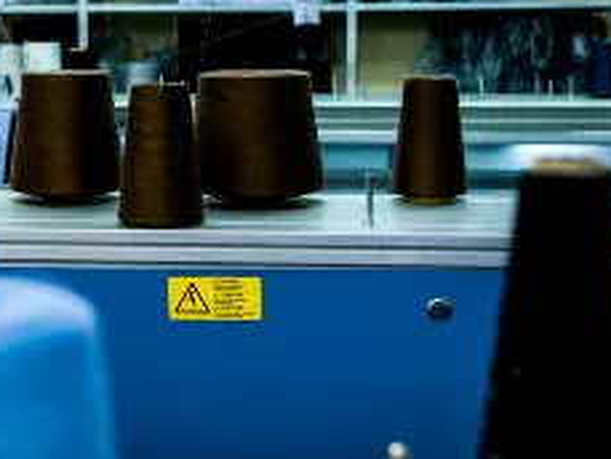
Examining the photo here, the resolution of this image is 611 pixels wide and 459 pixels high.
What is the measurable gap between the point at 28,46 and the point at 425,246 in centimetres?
382

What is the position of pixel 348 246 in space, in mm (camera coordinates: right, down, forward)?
(58, 24, 2014)

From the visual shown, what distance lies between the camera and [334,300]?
6.68 feet

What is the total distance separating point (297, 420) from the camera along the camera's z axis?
81.1 inches

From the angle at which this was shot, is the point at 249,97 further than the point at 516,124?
No

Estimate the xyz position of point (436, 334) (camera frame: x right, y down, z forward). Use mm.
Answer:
(180, 146, 2041)

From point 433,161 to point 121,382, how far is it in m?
0.61

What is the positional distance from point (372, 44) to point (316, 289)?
4.57 meters

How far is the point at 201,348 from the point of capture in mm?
2054

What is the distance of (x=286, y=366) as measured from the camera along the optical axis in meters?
2.05

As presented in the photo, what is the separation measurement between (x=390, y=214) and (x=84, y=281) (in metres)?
0.47

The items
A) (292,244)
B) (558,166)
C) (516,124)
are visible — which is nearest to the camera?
(558,166)

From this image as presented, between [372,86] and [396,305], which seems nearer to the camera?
[396,305]

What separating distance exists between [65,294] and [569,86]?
5260 mm

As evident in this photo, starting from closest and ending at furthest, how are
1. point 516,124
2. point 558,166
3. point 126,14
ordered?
point 558,166
point 516,124
point 126,14

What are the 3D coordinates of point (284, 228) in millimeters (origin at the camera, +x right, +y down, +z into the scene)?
(-31, -2, 2067)

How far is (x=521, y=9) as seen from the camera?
5.85 m

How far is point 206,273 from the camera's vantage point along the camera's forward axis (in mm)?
2036

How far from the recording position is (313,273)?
80.0 inches

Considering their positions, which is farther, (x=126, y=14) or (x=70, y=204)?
(x=126, y=14)

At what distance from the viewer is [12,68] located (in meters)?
5.51

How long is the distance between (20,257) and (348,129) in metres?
2.98

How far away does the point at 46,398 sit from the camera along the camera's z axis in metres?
0.65
